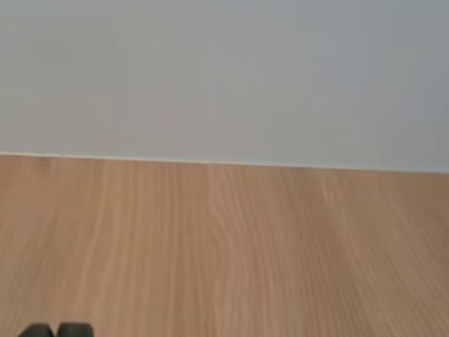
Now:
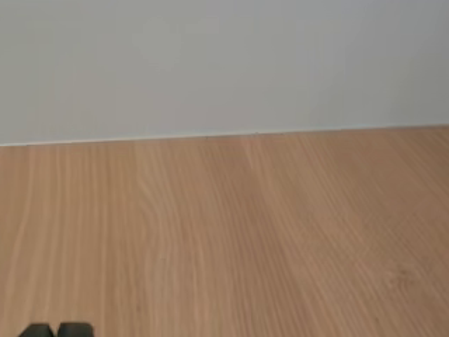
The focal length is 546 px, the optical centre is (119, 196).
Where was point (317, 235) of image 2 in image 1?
[394, 279]
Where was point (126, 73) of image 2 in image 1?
[207, 97]
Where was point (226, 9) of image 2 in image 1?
[316, 41]
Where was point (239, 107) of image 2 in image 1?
[317, 140]
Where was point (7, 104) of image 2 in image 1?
[86, 117]
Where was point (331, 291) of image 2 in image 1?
out of view
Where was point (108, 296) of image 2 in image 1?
[176, 319]
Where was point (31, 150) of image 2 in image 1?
[104, 164]
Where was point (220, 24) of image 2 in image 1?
[308, 56]
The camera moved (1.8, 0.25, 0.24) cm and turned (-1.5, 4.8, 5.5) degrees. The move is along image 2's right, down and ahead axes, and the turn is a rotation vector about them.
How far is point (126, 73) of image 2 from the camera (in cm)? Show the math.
Same point in image 1: (207, 97)
Lens distortion: small
Corrected for the turn = (207, 97) rotated by (1.5, -4.8, -5.5) degrees = (150, 77)
Shift in x = 150 − 126 = 24 px
Pixels from centre = 150 − 119 = 31 px
Depth = (focal length × move right − pixels from centre × move ahead) / shift = (546 × 1.8 − 31 × 0.24) / 24 = (982.8 − 7.44) / 24 = 975.36 / 24 = 40.6 cm
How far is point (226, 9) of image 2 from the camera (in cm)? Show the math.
Same point in image 1: (316, 41)
Lens distortion: small
Corrected for the turn = (316, 41) rotated by (1.5, -4.8, -5.5) degrees = (251, 14)
Shift in x = 251 − 226 = 25 px
Pixels from centre = 251 − 119 = 132 px
Depth = (focal length × move right − pixels from centre × move ahead) / shift = (546 × 1.8 − 132 × 0.24) / 25 = (982.8 − 31.68) / 25 = 951.12 / 25 = 38.0 cm
